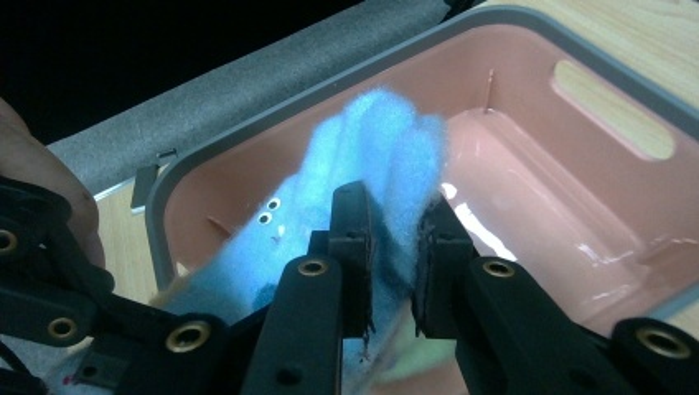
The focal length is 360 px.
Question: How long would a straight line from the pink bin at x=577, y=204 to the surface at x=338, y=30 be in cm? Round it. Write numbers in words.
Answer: One hundred six centimetres

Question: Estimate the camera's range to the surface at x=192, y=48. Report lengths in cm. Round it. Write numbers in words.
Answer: One hundred three centimetres

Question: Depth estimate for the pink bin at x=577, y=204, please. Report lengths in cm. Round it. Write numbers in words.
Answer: Twenty-four centimetres

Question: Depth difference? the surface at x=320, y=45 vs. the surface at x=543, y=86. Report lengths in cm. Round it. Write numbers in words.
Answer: Eighty-eight centimetres

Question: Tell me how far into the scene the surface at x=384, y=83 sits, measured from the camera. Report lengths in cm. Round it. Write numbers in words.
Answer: Twenty-four centimetres

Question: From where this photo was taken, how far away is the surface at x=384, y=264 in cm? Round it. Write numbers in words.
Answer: Nine centimetres

